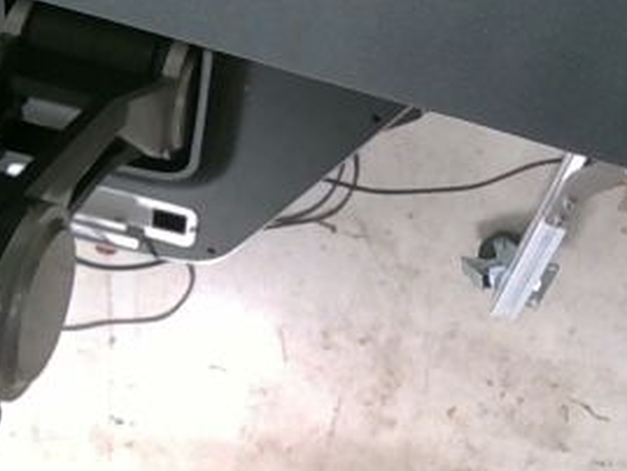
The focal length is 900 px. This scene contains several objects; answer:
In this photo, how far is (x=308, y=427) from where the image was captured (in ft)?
5.470

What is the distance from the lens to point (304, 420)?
5.425 feet

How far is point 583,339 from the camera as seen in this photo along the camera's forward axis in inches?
55.94

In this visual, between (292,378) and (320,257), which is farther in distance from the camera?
(292,378)

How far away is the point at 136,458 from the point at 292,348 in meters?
0.491

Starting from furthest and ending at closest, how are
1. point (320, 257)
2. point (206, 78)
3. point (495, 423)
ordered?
point (495, 423), point (320, 257), point (206, 78)

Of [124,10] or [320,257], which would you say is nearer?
[124,10]

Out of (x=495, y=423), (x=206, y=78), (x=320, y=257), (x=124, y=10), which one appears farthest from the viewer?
(x=495, y=423)

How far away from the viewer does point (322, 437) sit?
1.677m

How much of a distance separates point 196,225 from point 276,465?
3.095 ft

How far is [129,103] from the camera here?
745mm

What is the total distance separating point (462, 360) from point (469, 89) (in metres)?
1.311

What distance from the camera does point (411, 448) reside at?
1662 millimetres

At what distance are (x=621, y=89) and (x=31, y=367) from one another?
42.4cm

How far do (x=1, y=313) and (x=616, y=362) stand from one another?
117.0 cm

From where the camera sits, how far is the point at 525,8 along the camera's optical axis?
0.207m

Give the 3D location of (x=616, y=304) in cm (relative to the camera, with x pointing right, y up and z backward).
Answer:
(47.1, -10.6, -136.4)

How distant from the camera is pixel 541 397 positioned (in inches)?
59.86

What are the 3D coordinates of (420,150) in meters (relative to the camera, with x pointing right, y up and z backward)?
(0.149, 0.115, -1.248)

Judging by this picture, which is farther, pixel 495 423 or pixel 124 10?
pixel 495 423

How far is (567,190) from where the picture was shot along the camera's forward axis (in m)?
1.206

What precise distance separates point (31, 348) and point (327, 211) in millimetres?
822

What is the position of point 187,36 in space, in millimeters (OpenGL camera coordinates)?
(-30, 48, -228)
